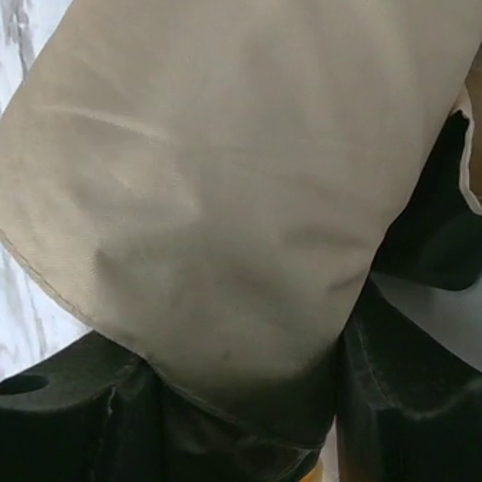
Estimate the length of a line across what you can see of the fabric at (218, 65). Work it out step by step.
Physical span ≈ 6.0 cm
Edges: (72, 5), (430, 152)
Span in the image = sqrt((430 - 72)^2 + (152 - 5)^2) = 387 px
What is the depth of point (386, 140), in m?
0.093
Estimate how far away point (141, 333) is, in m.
0.086
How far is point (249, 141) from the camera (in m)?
0.087
